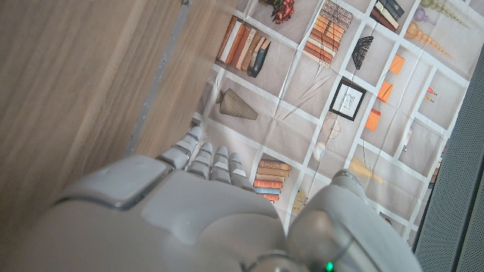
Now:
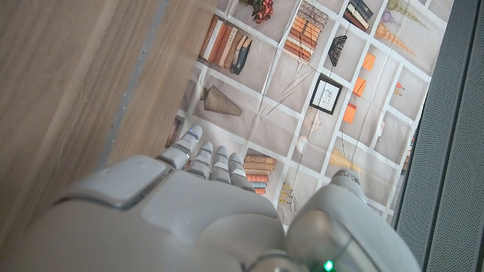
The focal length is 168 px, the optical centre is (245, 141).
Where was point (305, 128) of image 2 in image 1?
[323, 135]
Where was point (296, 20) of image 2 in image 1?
[318, 20]
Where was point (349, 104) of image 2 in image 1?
[373, 110]
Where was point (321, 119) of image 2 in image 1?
[341, 125]
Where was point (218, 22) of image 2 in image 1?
[237, 23]
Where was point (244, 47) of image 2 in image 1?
[262, 49]
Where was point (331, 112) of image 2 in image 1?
[352, 118]
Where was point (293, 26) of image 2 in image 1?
[314, 27]
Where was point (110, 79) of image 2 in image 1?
[132, 91]
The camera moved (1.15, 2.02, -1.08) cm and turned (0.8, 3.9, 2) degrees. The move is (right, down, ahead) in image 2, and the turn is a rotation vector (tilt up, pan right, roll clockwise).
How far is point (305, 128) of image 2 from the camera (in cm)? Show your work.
In image 1: (323, 135)
Lens distortion: small
With the camera's turn undone = (323, 135) rotated by (-0.8, -3.9, -2) degrees = (309, 135)
Disparity in y = 135 − 128 = 7 px, too small to triangulate
Depth by eye ≈ 58.6 cm
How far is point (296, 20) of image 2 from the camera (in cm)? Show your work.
In image 1: (318, 20)
Lens distortion: small, but non-square pixels can throw off triangulation
Depth by eye ≈ 57.6 cm
